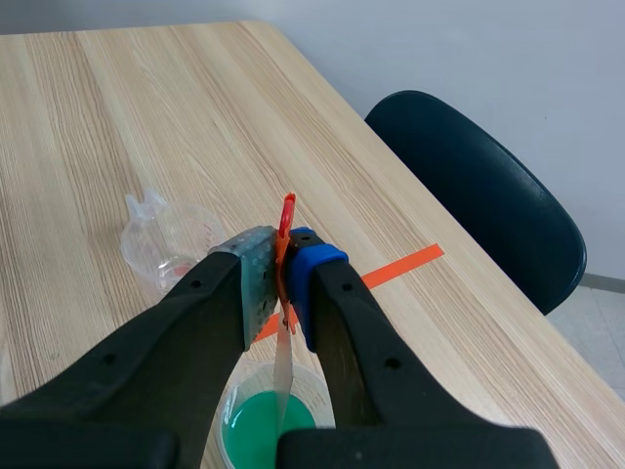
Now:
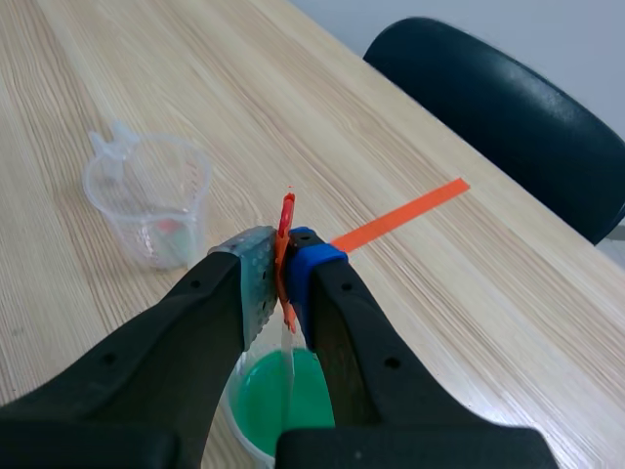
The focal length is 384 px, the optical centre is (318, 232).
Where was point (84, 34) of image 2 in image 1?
[120, 81]
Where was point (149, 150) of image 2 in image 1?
[174, 213]
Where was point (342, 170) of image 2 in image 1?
[334, 230]
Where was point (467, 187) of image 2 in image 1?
[441, 253]
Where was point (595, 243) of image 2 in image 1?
[545, 313]
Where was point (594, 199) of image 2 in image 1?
[549, 275]
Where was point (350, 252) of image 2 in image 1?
hidden
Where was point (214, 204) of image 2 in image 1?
hidden
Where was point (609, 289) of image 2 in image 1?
[551, 357]
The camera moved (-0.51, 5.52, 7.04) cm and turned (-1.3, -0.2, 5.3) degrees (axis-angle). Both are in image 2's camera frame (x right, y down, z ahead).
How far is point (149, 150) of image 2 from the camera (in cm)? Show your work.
Same point in image 1: (174, 213)
Lens distortion: small
With the camera's turn undone = (174, 213) rotated by (1.3, 0.2, -5.3) degrees = (174, 218)
Parallax in y = 218 - 150 = 68 px
Pixels from centre = 218 - 232 = -14 px
Depth = (focal length · move down - pixels from centre · move ahead) / parallax = (384 · 5.52 - (-14) · 7.04) / 68 = (2119.68 - (-98.56)) / 68 = 2218.24 / 68 = 32.6 cm
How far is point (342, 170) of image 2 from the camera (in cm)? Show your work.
Same point in image 1: (334, 230)
Lens distortion: small
With the camera's turn undone = (334, 230) rotated by (1.3, 0.2, -5.3) degrees = (335, 220)
Parallax in y = 220 - 170 = 50 px
Pixels from centre = 220 - 232 = -12 px
Depth = (focal length · move down - pixels from centre · move ahead) / parallax = (384 · 5.52 - (-12) · 7.04) / 50 = (2119.68 - (-84.48)) / 50 = 2204.16 / 50 = 44.1 cm
